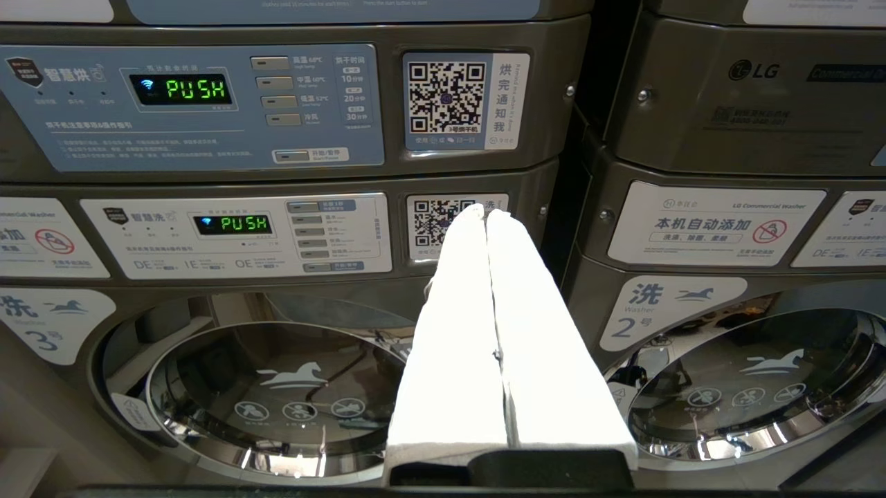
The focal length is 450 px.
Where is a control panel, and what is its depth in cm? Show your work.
Pixel: (235, 231)
Opposite edges: (104, 240), (388, 233)
Apparent size = √((388 - 104)² + (240 - 233)²) = 284 px
Real size ≈ 28.2 cm
Depth = focal length × real size / apparent size = 450 × 28.2 / 284 = 44.7 cm
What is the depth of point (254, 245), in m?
0.455
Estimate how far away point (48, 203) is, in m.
0.419
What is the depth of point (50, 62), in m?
0.328
